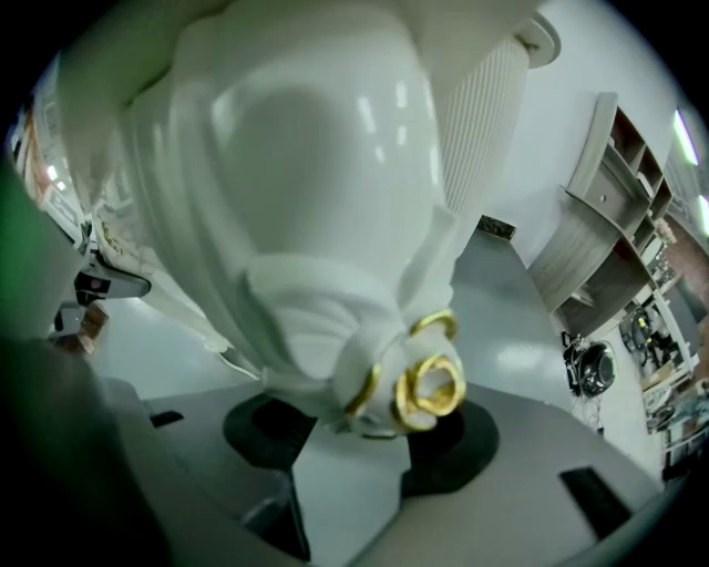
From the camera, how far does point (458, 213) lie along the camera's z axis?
0.40m
